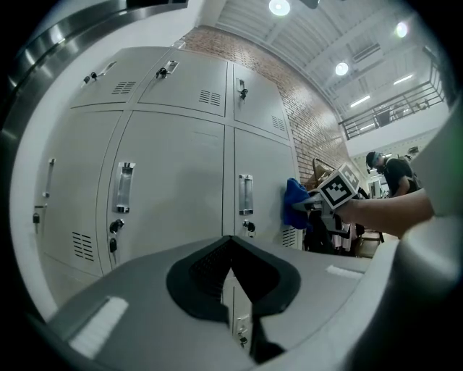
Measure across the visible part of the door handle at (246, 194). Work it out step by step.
True span ≈ 10.9 cm
Edges: (246, 174), (246, 215)
Apparent span = 215 - 174 = 41 px
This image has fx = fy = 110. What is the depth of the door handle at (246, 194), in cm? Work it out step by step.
Depth = focal length * true span / apparent span = 110 * 10.9 / 41 = 29.2 cm
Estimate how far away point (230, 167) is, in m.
0.282
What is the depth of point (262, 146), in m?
0.345
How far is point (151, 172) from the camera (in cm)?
20.4
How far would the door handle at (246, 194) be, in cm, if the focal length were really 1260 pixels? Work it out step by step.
Depth = focal length * true span / apparent span = 1260 * 10.9 / 41 = 335.0 cm
